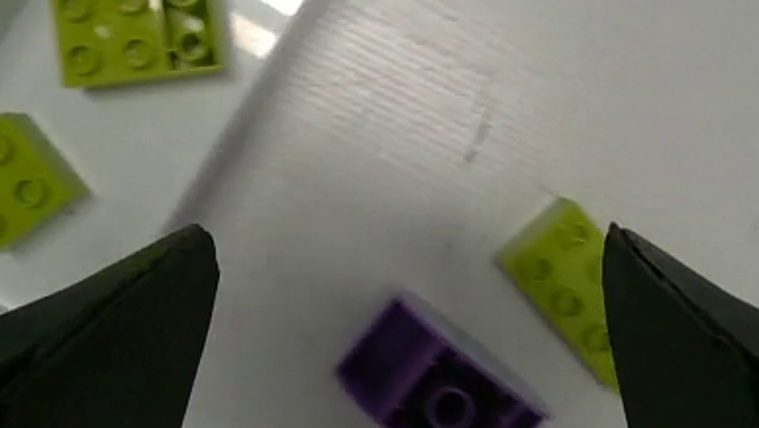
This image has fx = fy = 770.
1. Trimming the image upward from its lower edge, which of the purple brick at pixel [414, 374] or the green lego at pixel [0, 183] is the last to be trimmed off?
the green lego
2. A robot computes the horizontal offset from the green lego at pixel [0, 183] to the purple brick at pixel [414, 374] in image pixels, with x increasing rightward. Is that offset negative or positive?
positive
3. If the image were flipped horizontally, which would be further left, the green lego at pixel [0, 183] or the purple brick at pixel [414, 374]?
the purple brick
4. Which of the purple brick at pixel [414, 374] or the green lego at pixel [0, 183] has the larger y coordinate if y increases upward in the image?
the green lego
